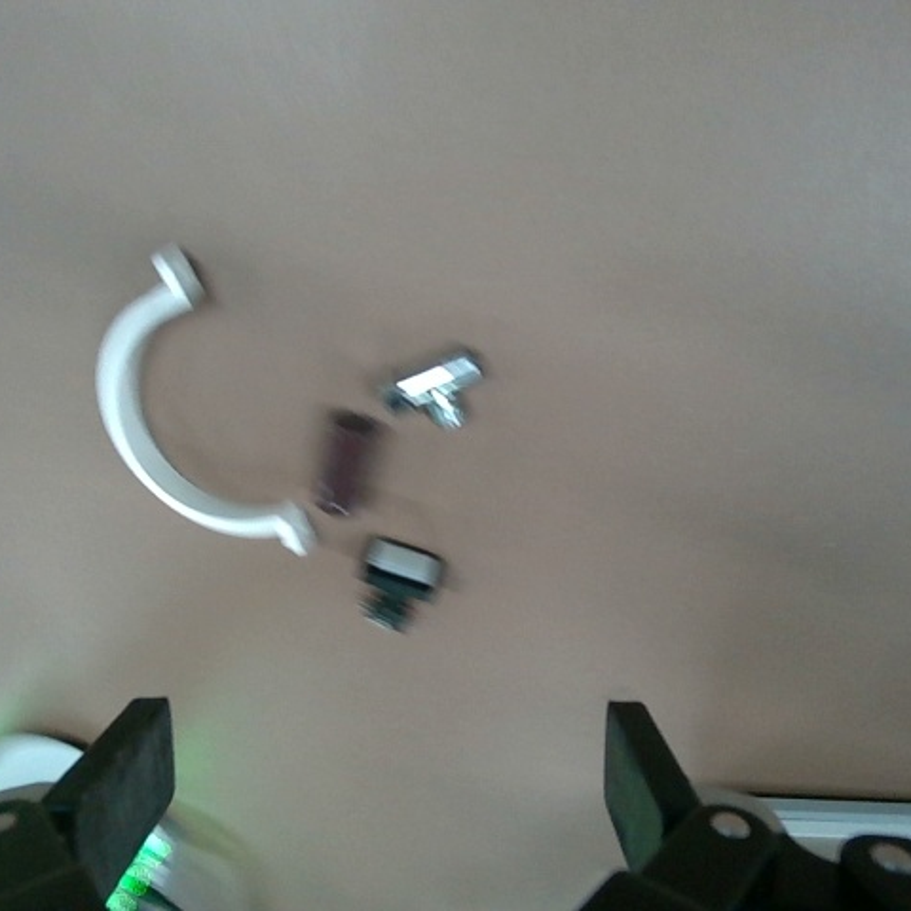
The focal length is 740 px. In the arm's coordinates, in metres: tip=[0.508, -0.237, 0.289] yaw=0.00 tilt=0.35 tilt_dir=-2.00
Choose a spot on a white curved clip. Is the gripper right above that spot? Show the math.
White curved clip: at (118, 369)
Spot straight below the gripper: (490, 371)
Error right in the picture ≈ -0.229 m
Error up in the picture ≈ 0.002 m
Picture right, in the arm's axes = (cos(yaw), sin(yaw)) = (cos(0.00), sin(0.00)) = (1.000, 0.000)
Picture up, in the arm's axes = (-sin(yaw), cos(yaw)) = (0.000, 1.000)
Move = error right × picture right + error up × picture up = -0.229 × (1.000, 0.000) + 0.002 × (0.000, 1.000) = (-0.229, 0.002) m
Goal = tip + move = (0.508, -0.237) + (-0.229, 0.002) = (0.279, -0.235) m
Length of the move = √((-0.229)² + 0.002²) = 0.229 m
Lined up (within 0.02 m)? 0.229 ≥ 0.02, so no
